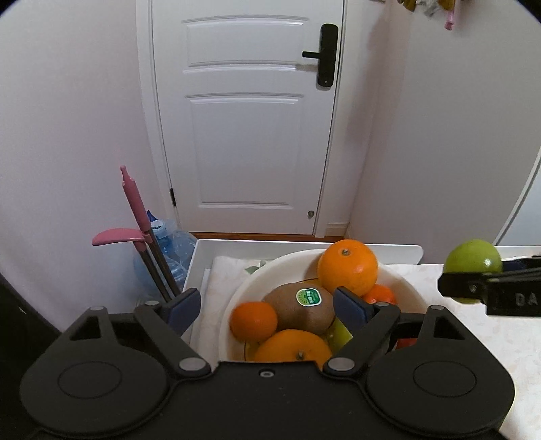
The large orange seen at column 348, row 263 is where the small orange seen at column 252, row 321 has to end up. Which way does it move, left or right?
right
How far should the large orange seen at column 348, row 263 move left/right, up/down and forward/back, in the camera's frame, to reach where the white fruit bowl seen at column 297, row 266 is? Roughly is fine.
39 millimeters to the left, 7 millimeters down and 43 millimeters forward
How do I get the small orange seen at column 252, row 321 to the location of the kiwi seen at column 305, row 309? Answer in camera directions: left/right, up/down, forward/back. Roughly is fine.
41 millimeters to the right, 3 millimeters up and 19 millimeters forward
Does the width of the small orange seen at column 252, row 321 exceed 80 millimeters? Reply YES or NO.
NO
